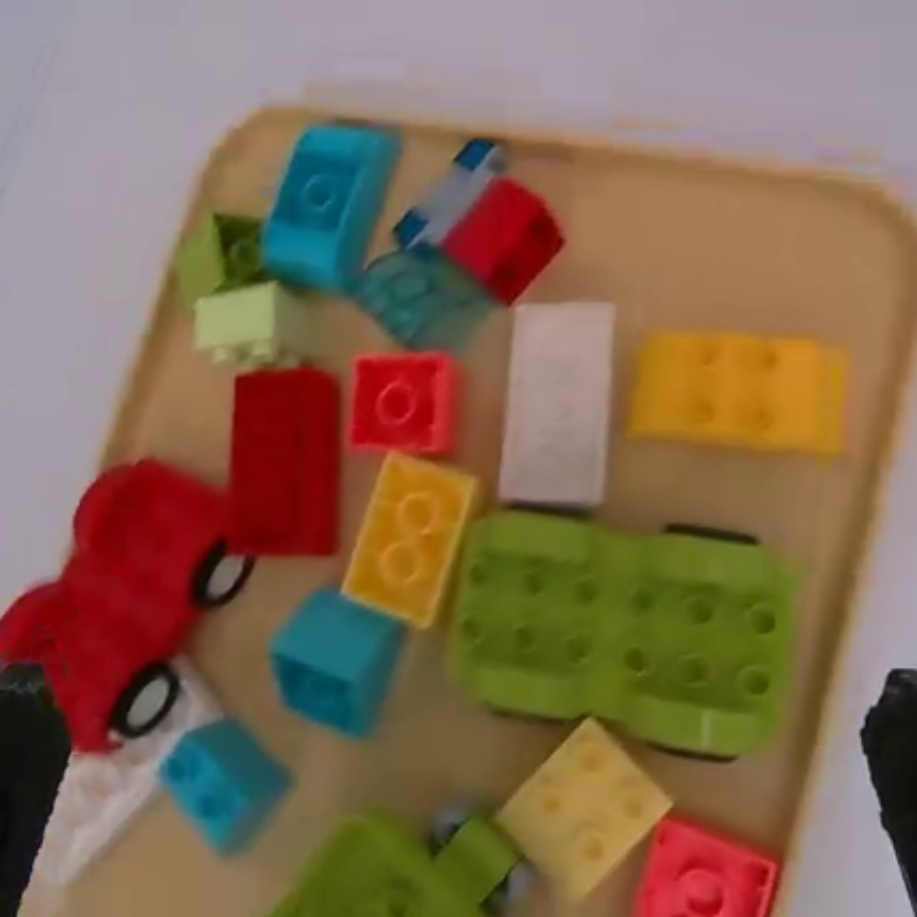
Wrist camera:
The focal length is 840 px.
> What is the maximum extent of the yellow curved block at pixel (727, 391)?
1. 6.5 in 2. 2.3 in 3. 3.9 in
2.
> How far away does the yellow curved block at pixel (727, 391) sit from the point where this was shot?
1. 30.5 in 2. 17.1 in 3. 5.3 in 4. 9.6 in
4.
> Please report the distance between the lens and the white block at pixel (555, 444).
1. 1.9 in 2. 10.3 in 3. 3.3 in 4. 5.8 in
2.
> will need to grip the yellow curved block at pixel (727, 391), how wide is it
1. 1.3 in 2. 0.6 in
1.
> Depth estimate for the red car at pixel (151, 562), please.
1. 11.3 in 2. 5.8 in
1.
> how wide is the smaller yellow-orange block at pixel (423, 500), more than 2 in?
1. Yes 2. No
2.
